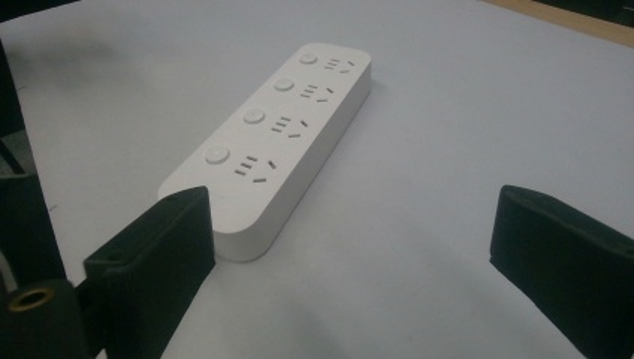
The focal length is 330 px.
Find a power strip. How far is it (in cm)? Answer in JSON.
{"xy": [256, 163], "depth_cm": 20.2}
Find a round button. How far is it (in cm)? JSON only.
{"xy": [217, 156], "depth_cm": 20.5}
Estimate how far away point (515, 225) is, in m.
0.085
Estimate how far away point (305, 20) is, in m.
0.415
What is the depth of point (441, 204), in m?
0.215
